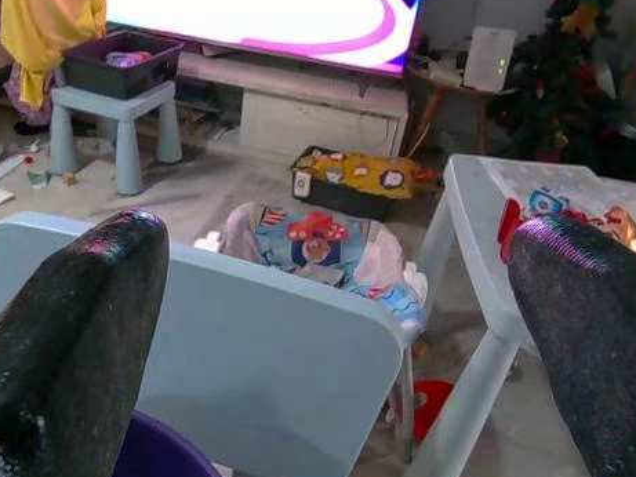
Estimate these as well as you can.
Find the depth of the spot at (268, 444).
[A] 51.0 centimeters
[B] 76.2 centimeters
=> [A] 51.0 centimeters
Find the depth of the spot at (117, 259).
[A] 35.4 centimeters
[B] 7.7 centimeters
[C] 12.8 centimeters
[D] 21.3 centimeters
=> [B] 7.7 centimeters
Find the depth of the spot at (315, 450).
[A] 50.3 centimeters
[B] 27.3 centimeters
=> [A] 50.3 centimeters
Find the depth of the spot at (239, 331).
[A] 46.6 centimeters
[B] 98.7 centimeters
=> [A] 46.6 centimeters
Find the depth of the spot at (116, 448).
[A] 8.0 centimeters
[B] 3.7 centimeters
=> [A] 8.0 centimeters
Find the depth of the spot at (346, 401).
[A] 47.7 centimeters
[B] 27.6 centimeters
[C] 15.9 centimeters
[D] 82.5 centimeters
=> [A] 47.7 centimeters
